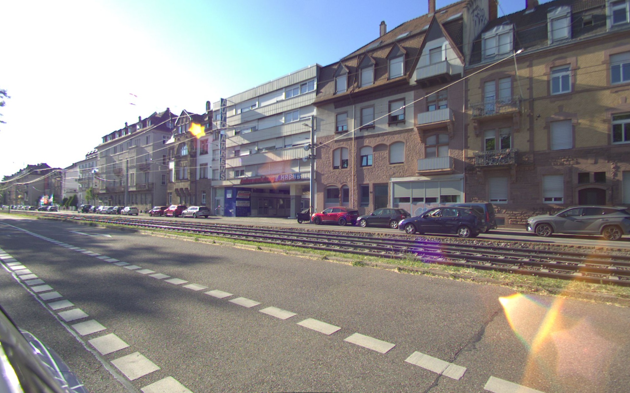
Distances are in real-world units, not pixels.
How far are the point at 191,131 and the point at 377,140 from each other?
32.0 meters

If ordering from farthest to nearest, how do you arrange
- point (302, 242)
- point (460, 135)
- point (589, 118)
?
1. point (460, 135)
2. point (589, 118)
3. point (302, 242)

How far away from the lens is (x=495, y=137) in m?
23.1

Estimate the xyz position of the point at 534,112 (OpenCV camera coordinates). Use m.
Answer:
(14.75, -5.32, 21.57)

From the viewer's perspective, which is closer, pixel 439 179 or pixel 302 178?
pixel 439 179

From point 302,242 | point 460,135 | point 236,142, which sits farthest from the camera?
point 236,142

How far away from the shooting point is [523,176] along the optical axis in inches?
861

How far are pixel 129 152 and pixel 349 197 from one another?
52962 mm

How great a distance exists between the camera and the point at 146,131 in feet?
200

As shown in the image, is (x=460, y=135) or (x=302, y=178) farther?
(x=302, y=178)

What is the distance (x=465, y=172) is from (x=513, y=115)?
480cm

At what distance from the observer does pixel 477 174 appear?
23.7m

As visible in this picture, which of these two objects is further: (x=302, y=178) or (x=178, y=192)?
(x=178, y=192)

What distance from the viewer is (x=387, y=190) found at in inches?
1129

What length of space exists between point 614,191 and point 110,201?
82.6m

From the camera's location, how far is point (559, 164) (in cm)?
2063

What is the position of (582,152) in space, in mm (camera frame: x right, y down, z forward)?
(16572, -2527, 19892)

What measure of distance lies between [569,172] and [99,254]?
24863 millimetres

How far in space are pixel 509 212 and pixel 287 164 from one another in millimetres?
22288

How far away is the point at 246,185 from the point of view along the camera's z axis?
41.2 m

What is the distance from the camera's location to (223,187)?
45.0 metres

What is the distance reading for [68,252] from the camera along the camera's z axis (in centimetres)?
974

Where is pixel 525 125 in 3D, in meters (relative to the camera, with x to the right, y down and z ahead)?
(14.35, -4.52, 21.78)
